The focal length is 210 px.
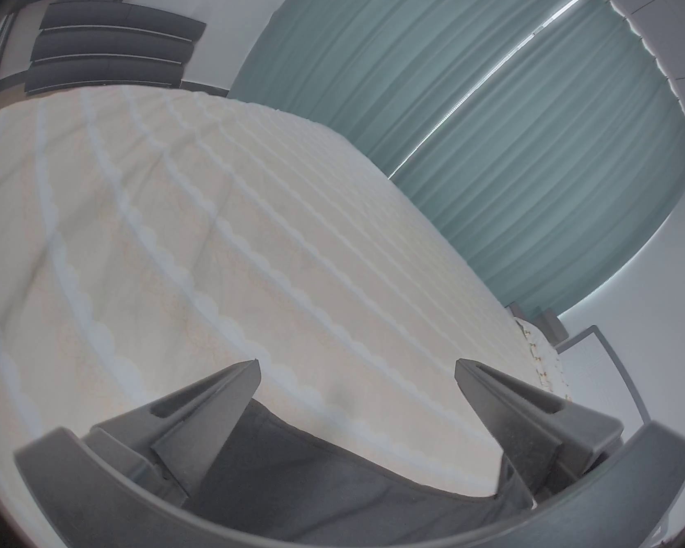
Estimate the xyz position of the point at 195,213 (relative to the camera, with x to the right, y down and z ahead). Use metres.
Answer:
(-0.152, -0.060, 0.191)

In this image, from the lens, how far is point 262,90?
133.7cm

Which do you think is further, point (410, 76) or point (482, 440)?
point (410, 76)

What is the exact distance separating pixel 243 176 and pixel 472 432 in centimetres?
51.2

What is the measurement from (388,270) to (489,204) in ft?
3.934

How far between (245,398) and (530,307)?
6.468 feet

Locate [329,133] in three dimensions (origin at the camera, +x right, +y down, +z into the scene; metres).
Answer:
(-0.066, -0.635, 0.850)

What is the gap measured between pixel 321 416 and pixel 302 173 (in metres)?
0.412

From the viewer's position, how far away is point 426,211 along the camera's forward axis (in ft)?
4.247

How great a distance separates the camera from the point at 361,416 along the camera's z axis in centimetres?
17.7

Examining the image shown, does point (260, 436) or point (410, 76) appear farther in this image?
point (410, 76)

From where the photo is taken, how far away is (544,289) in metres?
1.216

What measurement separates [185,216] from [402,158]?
4.426 feet

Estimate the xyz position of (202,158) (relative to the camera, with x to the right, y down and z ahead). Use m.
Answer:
(-0.195, -0.154, 0.238)

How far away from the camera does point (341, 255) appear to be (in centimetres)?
31.5

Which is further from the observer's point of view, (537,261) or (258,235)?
(537,261)

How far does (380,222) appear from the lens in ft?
1.689

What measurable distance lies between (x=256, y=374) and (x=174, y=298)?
9.8 cm

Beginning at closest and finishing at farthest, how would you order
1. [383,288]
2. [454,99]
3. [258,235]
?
[258,235] < [383,288] < [454,99]

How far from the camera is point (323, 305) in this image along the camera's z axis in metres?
0.234

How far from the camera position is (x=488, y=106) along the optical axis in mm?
870

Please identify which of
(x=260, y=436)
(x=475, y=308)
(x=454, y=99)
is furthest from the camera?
(x=454, y=99)

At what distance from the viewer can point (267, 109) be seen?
52.1 centimetres
